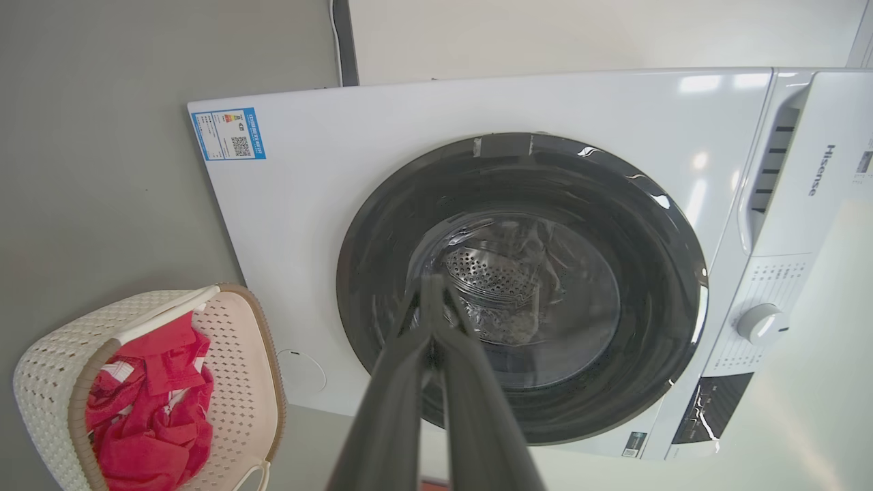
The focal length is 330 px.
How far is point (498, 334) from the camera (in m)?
0.56
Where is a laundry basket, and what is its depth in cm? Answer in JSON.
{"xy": [256, 425], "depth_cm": 49.3}
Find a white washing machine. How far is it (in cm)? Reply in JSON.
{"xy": [616, 198], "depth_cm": 38.9}
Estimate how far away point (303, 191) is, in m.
0.47
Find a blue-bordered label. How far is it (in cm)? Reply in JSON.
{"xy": [226, 128], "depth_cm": 45.1}
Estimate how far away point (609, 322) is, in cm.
46.6
